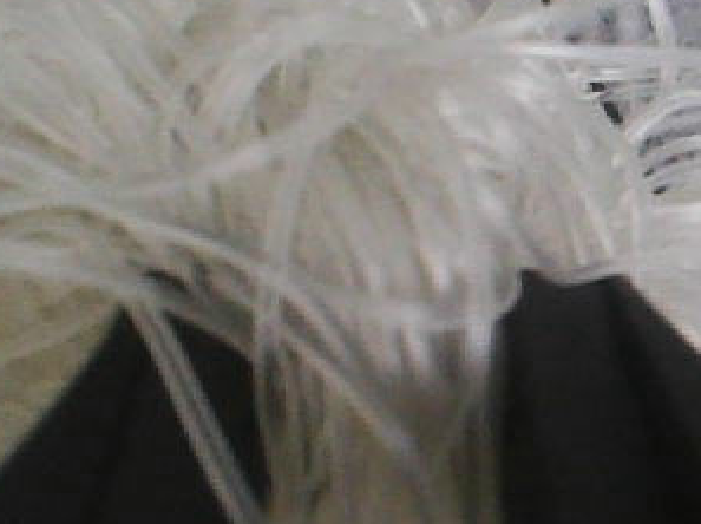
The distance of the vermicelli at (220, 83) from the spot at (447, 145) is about 1.0 inches.
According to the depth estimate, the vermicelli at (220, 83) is 4.6 inches from the camera.
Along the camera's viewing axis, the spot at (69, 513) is 3.3 inches out.
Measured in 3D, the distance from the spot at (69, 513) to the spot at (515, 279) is 1.9 inches.
